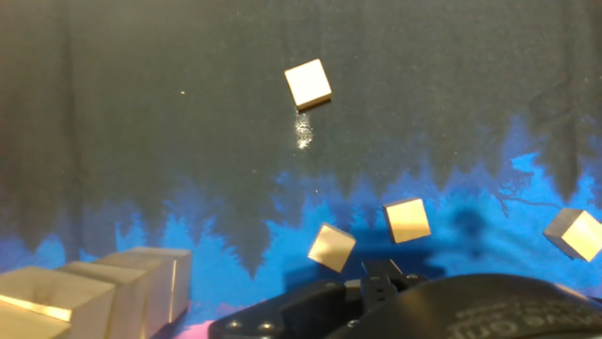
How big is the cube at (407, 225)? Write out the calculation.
Real size ~ 3.3 cm
Edges: (402, 200), (411, 240)
Size in pixels = sqrt((411 - 402)**2 + (240 - 200)**2) = 41 px
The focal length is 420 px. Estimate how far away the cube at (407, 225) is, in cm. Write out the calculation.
Distance from the camera = focal length * real size / size in pixels = 420 * 3.3 / 41 = 33.8 cm
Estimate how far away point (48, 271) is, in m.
0.231
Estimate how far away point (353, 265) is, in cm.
37.4
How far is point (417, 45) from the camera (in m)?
0.376
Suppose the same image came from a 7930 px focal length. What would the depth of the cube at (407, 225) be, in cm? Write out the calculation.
Distance from the camera = focal length * real size / size in pixels = 7930 * 3.3 / 41 = 638.3 cm
